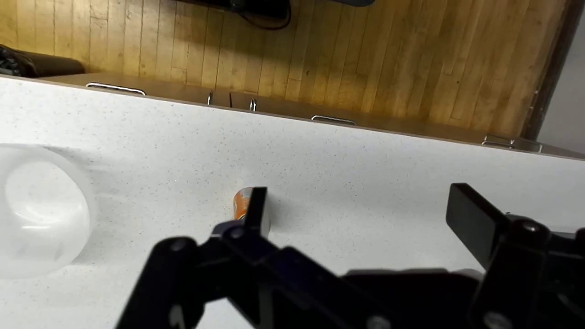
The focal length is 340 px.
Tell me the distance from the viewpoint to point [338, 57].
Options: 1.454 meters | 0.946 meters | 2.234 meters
1.454 meters
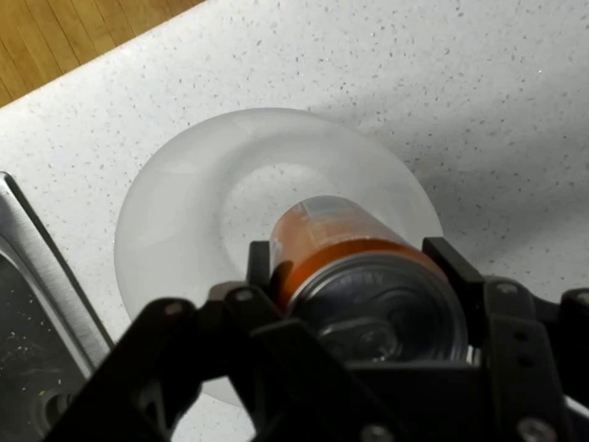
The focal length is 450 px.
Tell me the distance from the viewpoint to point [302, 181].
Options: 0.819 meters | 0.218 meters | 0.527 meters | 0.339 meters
0.339 meters
